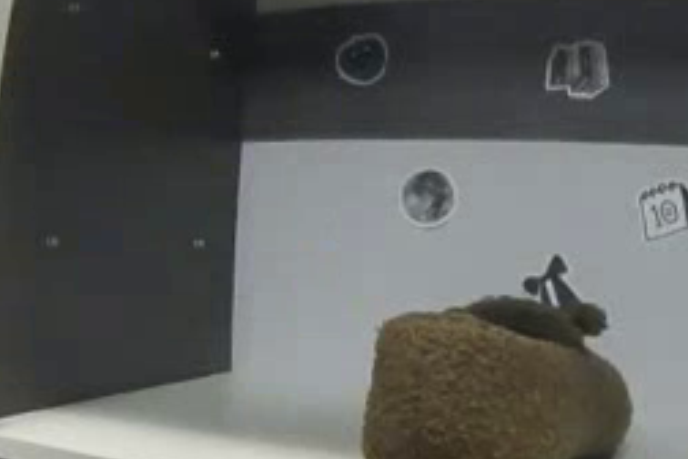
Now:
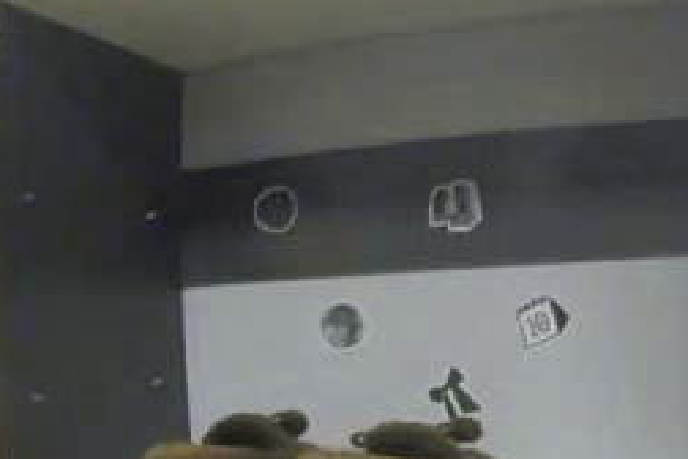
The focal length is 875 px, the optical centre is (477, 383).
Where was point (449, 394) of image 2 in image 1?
[548, 286]
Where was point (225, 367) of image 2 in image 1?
[282, 234]
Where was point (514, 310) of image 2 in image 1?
[637, 194]
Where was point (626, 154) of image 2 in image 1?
out of view
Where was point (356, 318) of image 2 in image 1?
[445, 188]
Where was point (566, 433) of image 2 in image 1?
out of view
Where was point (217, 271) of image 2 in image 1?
[285, 124]
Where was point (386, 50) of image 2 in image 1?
out of view
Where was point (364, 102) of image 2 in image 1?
out of view
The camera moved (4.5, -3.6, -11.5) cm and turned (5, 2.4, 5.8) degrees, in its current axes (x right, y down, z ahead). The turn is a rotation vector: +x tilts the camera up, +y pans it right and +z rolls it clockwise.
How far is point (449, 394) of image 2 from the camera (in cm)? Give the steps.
In image 1: (548, 286)
Lens distortion: too large to triangulate
Depth by eye: about 75.4 cm
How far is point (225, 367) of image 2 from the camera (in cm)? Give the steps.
In image 1: (282, 234)
Lens distortion: too large to triangulate
Depth by eye: about 80.4 cm
